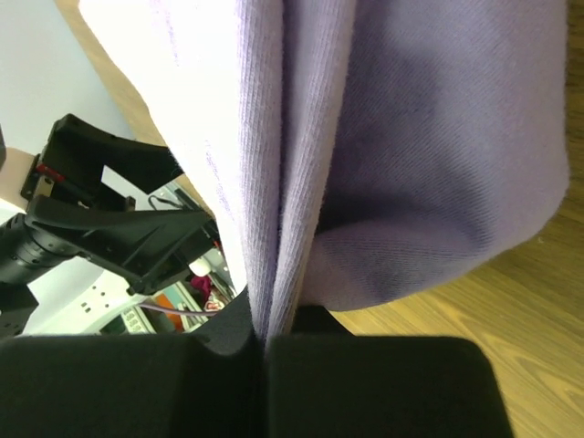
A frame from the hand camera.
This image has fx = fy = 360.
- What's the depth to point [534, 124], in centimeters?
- 7.8 cm
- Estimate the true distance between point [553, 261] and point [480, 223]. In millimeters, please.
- 54 mm
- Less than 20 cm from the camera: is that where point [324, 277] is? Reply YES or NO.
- YES
